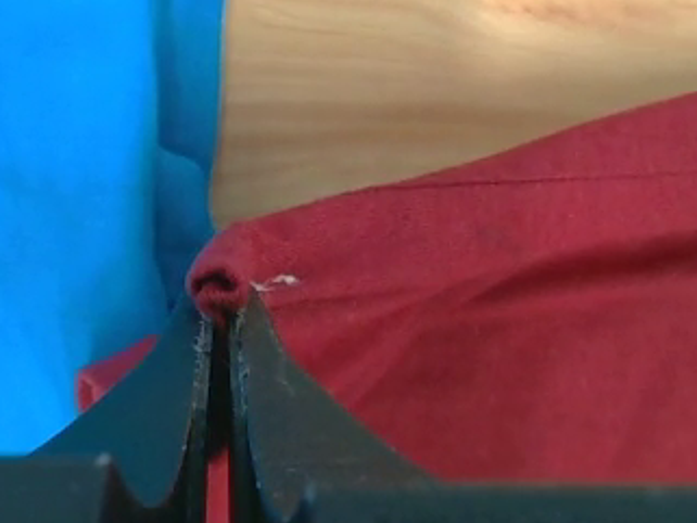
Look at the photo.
the spot at x=168, y=441 z distance from camera	0.083 m
measured depth of the spot at x=587, y=439	0.250 m
the spot at x=439, y=228 depth value	0.213 m
the spot at x=674, y=385 depth value	0.256 m
the spot at x=493, y=70 depth estimate	0.272 m
